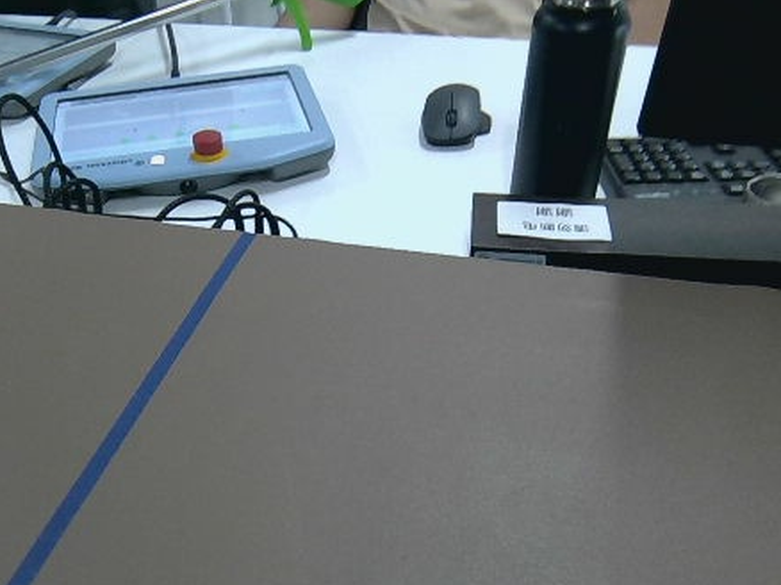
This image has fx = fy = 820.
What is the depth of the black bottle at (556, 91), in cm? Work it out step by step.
Physical span ≈ 6.5 cm
Edges: (525, 87), (612, 100)
Span in the image = √((612 − 525)² + (100 − 87)²) = 88 px
Depth = focal length × physical span ÷ span in the image = 820 × 6.5 ÷ 88 = 60.6 cm
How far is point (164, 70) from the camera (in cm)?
101.6
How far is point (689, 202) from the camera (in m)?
0.617
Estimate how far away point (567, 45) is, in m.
0.595
